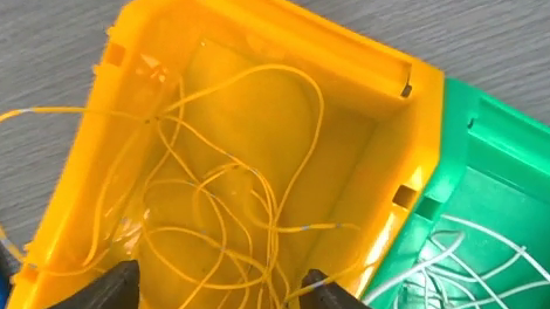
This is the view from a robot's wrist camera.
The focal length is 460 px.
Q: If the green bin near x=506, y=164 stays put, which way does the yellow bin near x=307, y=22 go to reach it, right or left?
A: right
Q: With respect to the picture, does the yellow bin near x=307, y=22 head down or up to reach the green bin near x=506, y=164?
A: down
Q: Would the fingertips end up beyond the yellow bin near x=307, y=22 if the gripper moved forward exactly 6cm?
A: no
